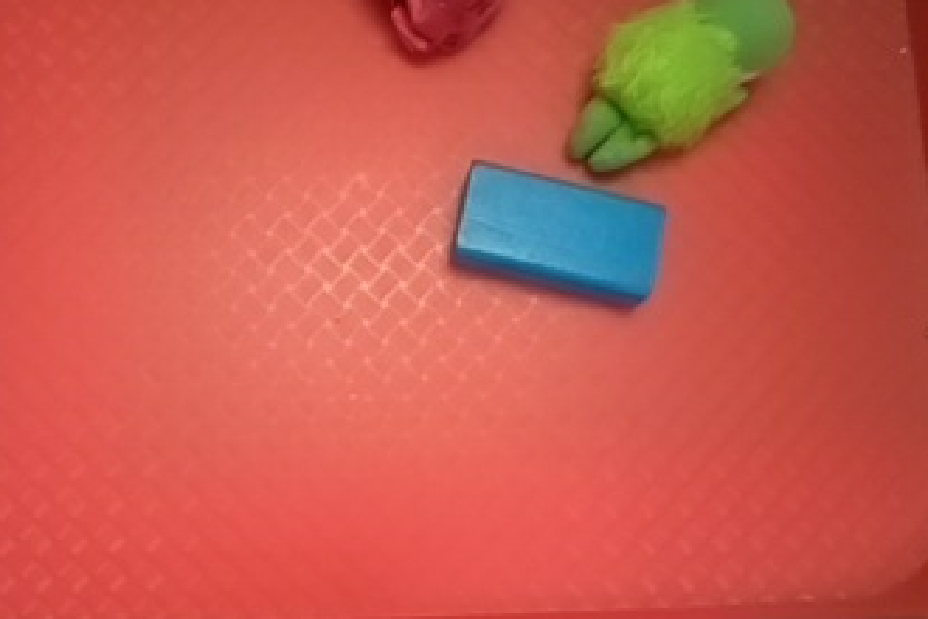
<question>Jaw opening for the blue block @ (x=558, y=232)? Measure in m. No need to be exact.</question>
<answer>0.03</answer>
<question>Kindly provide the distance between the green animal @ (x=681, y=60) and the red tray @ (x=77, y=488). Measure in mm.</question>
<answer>222</answer>
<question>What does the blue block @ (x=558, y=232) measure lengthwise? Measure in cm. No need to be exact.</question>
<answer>6</answer>
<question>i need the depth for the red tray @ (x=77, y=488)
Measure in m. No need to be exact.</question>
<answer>0.29</answer>
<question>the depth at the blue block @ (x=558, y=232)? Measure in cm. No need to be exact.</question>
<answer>28</answer>
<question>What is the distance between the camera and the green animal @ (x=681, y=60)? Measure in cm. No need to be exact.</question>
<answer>27</answer>
